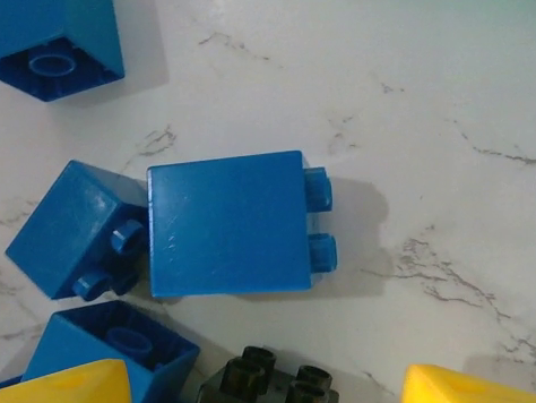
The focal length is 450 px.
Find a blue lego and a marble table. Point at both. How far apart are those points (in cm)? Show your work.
Blue lego: at (231, 223), depth ≈ 10.3 cm
Marble table: at (467, 165), depth ≈ 12.2 cm
Offset in the image plane ≈ 6.6 cm
Depth offset = 12.2 - 10.3 = 1.9 cm
Distance = √(offset in the image plane² + depth offset²) = √(6.6² + 1.9²) = 6.9 cm
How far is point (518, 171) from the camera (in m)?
0.119
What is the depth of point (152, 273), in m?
0.106
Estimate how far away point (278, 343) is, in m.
0.130
